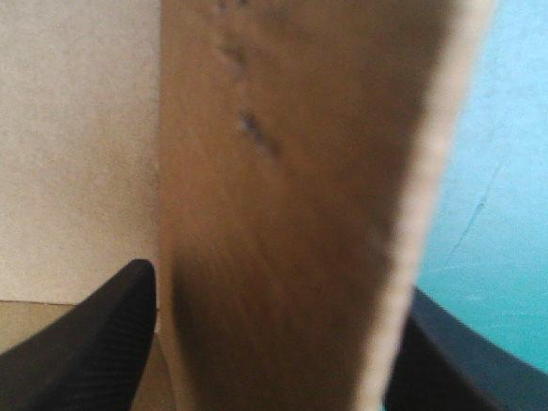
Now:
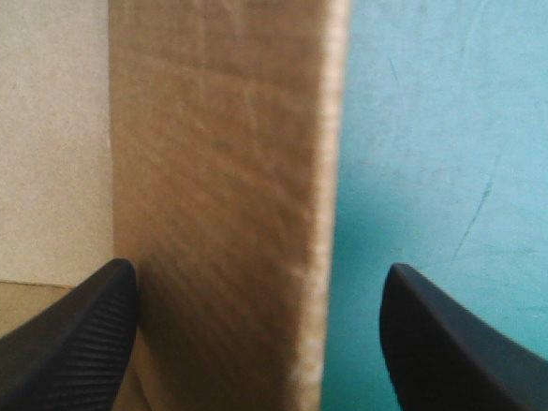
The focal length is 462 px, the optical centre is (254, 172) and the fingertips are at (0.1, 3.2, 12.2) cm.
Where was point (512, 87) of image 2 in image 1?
[519, 96]
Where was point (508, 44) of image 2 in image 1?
[520, 49]
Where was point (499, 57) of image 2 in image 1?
[509, 63]
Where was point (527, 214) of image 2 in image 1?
[520, 227]
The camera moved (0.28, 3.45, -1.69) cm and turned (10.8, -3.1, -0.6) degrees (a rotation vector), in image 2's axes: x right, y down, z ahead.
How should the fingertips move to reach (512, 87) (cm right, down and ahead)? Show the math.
Match in image 1: (519, 96)
Lens distortion: small
Corrected for the turn = (519, 96) rotated by (-10.8, 3.1, 0.6) degrees = (550, 186)
Parallax in y = 186 − 87 = 99 px
Pixels from centre = 186 − 172 = 14 px
Depth = (focal length × move down − pixels from centre × move ahead) ÷ parallax = (462 × 3.45 − 14 × (-1.69)) ÷ 99 = (1593.9 − (-23.66)) ÷ 99 = 1617.56 ÷ 99 = 16.3 cm
Right of the camera = (x − centre x) × depth ÷ focal length = (512 − 254) × 16.3 ÷ 462 = 9.1 cm
Down from the camera = (y − centre y) × depth ÷ focal length = (87 − 172) × 16.3 ÷ 462 = -3.0 cm
Offset = (right, down, depth) − fingertips = (9.1, -3.0, 16.3) − (0.1, 3.2, 12.2) = (9.0, -6.2, 4.1) cm
Would closing now pinch that exact spot? no
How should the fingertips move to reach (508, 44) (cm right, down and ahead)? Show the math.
Match in image 1: (520, 49)
Lens distortion: small
Corrected for the turn = (520, 49) rotated by (-10.8, 3.1, 0.6) degrees = (546, 139)
Parallax in y = 139 − 44 = 95 px
Pixels from centre = 139 − 172 = -33 px
Depth = (focal length × move down − pixels from centre × move ahead) ÷ parallax = (462 × 3.45 − (-33) × (-1.69)) ÷ 95 = (1593.9 − 55.77) ÷ 95 = 1538.13 ÷ 95 = 16.2 cm
Right of the camera ≈ 8.8 cm
Down from the camera ≈ -4.4 cm
Offset = (right, down, depth) − fingertips = (8.8, -4.4, 16.2) − (0.1, 3.2, 12.2) = (8.7, -7.6, 4.0) cm
Would closing now pinch that exact spot? no
